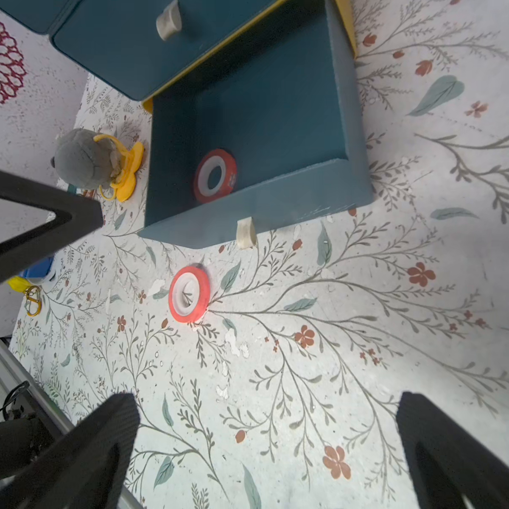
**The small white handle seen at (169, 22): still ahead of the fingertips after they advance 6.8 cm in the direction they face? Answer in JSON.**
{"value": true}

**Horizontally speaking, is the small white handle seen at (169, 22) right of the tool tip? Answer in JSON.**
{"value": false}

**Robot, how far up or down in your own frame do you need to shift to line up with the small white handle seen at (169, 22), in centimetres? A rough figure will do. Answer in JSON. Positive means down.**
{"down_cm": -13}

